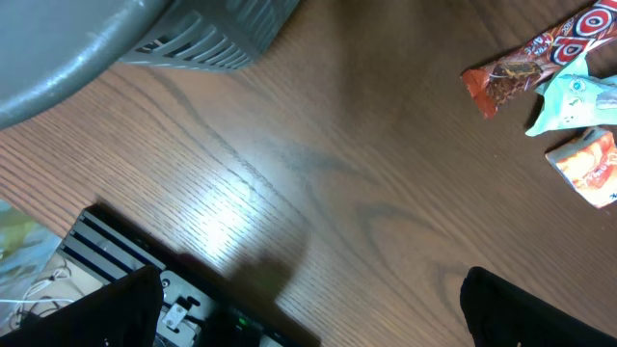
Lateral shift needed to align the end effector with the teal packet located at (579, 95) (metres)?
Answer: right 0.244 m
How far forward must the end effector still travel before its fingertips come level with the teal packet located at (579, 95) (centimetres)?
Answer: about 21.3 cm
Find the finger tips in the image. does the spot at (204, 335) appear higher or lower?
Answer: lower
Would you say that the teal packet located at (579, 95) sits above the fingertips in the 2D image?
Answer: yes
